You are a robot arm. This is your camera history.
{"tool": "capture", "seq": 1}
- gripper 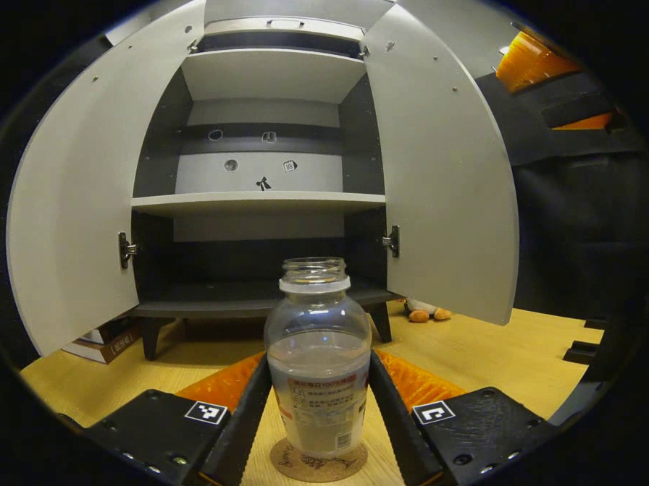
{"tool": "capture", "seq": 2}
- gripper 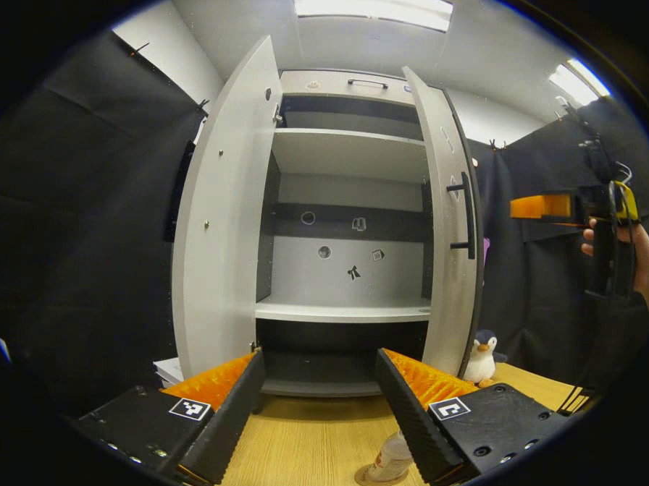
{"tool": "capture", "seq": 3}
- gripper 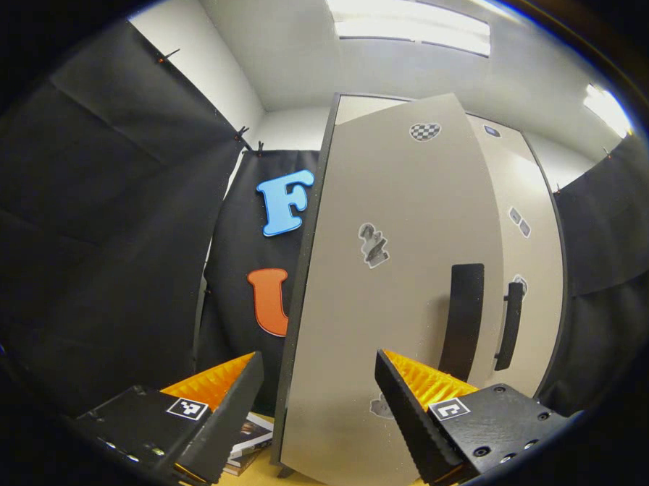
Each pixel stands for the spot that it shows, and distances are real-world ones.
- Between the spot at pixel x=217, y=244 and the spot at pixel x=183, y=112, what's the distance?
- about 26.8 inches
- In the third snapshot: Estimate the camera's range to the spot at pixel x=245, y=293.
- about 35.7 inches
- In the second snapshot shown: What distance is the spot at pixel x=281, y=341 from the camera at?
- about 25.0 inches
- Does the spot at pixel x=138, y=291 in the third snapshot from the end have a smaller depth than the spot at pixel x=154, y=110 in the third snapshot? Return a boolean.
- true
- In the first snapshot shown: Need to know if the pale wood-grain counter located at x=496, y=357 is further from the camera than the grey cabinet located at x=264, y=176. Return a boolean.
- false
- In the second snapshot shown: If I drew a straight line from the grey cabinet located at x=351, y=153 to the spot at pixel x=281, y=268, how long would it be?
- about 16.2 inches
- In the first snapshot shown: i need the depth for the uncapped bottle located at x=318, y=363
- about 3.7 inches
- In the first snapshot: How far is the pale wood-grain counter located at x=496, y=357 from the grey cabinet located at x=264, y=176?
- about 28.9 inches
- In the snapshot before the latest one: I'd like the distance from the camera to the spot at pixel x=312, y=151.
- about 21.1 inches
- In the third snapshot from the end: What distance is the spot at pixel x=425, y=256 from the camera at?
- about 12.5 inches
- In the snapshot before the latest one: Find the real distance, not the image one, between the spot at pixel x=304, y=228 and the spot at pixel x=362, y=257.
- about 7.7 inches
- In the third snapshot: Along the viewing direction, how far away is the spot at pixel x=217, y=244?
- about 37.9 inches
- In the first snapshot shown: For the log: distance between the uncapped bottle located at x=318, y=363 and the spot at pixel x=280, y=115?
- about 27.7 inches
